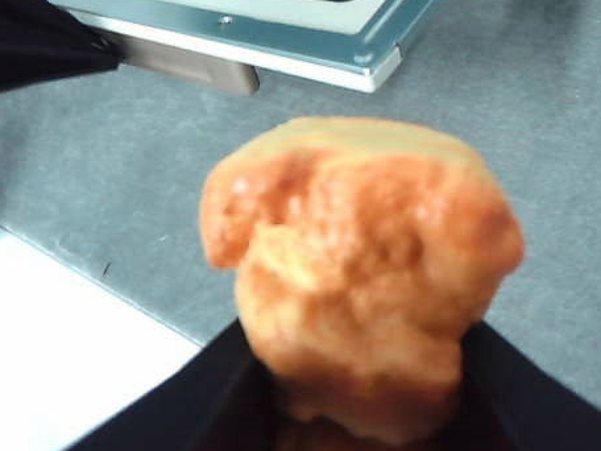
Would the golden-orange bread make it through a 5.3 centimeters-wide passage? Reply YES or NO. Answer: YES
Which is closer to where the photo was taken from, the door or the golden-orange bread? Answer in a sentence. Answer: Depth-wise, of the door and the golden-orange bread, the nearer is the golden-orange bread.
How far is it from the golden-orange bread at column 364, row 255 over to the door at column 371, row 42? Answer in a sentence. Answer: As the crow flies, the golden-orange bread to the door is 14.4 centimeters.
